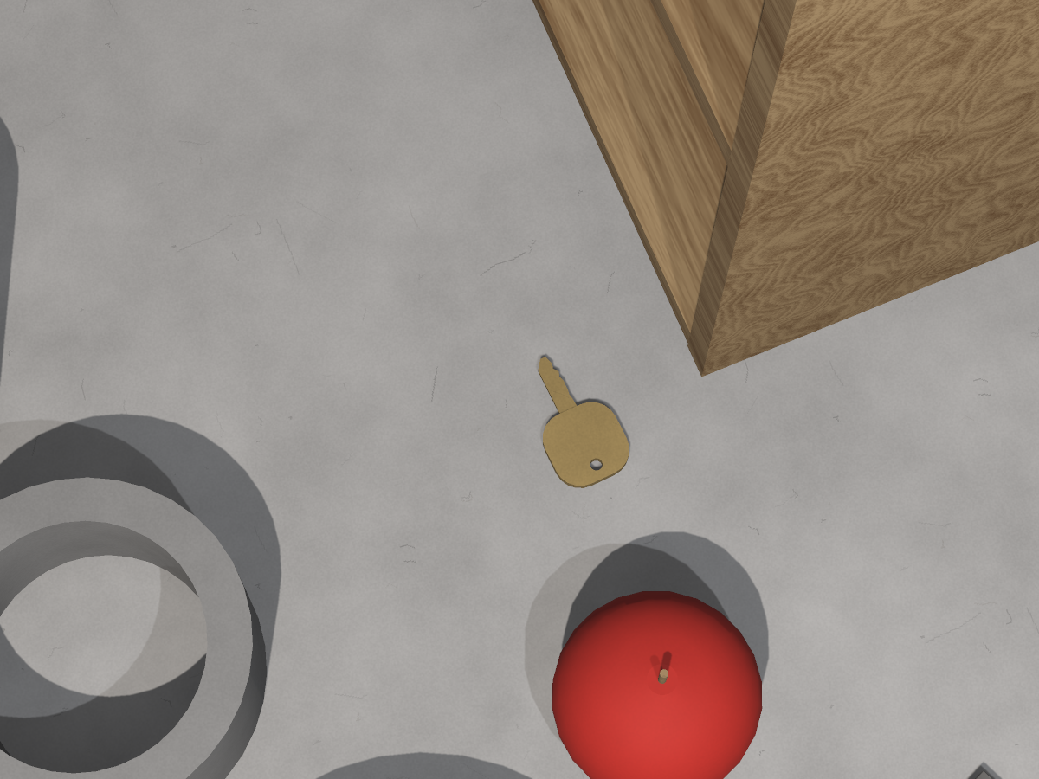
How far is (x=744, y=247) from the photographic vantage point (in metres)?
0.739

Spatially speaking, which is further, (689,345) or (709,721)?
(689,345)

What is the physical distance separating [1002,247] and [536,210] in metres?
0.153

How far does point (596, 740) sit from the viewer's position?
776 millimetres

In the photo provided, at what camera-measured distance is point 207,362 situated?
0.858m

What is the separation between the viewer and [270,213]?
2.863ft

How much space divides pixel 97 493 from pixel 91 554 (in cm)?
4.7

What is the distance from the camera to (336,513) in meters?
0.845

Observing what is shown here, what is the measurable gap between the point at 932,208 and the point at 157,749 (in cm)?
27.9

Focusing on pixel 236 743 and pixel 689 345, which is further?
pixel 689 345

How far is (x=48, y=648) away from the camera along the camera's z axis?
2.730 ft

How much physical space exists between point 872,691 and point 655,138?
0.635 ft

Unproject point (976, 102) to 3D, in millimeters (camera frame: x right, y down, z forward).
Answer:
(121, -76, 699)

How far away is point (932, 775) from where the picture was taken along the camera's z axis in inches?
32.38

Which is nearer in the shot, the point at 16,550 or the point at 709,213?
the point at 16,550

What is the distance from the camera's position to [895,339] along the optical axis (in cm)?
86.2

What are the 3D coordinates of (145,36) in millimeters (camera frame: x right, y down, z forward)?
(-126, -119, 890)
